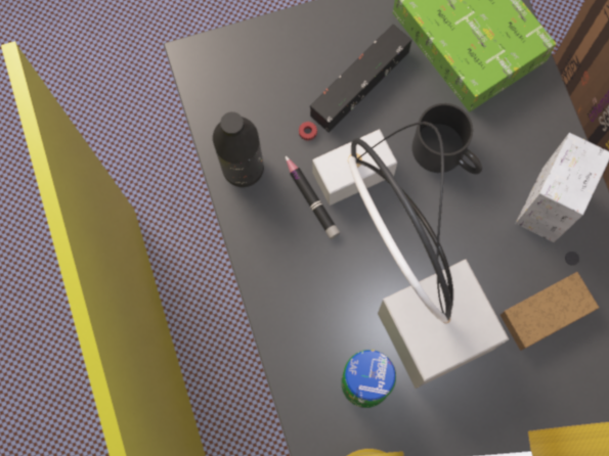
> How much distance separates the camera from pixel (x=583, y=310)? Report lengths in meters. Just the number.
1.30
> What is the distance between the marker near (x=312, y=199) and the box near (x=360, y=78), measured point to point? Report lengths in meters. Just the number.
0.20
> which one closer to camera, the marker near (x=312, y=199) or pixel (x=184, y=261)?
marker near (x=312, y=199)
